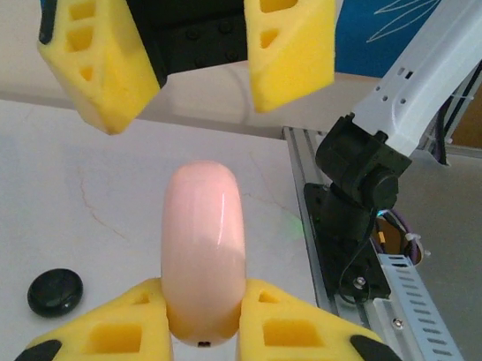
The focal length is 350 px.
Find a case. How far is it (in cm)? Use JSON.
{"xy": [201, 251], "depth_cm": 7.3}
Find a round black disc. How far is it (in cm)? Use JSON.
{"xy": [56, 291], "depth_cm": 32.1}
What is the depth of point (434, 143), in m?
0.658
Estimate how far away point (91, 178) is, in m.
0.503
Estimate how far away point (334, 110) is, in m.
0.689
